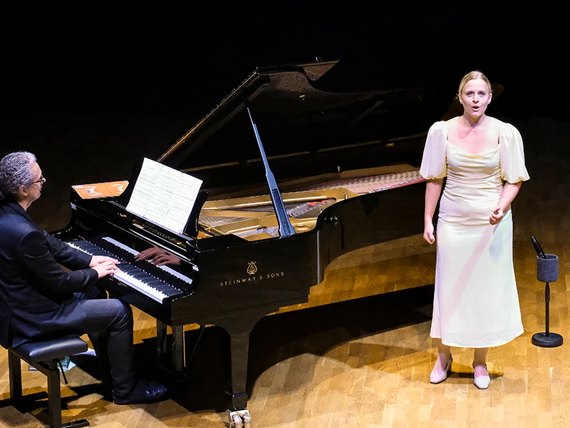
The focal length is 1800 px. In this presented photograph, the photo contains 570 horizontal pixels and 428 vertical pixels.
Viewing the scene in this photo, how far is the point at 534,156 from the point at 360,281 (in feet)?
21.1

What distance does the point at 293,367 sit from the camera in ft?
32.7

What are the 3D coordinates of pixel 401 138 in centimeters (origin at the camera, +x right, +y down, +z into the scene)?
(80, -52, 1237)

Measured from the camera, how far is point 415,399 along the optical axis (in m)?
9.14

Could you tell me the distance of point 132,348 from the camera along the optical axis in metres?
8.83

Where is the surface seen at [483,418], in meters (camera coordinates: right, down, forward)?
(0.96, 0.99, 8.72)

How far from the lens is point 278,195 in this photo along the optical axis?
8.87 meters

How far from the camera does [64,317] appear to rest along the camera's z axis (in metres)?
8.26

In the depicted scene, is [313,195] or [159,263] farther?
[313,195]

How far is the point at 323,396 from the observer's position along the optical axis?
9.23 metres

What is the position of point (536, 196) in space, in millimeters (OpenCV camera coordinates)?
(2261, -157, 16130)

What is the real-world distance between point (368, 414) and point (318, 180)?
3142mm

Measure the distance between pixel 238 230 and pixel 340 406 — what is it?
109 cm

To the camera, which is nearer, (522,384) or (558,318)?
(522,384)

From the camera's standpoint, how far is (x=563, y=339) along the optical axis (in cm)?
1049

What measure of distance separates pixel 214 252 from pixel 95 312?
2.48ft

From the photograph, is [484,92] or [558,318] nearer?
[484,92]

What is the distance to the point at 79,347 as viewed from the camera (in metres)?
8.15

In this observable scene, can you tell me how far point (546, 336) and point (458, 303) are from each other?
1425mm

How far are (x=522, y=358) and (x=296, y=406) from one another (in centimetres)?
165

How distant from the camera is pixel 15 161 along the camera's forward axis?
8.01 m
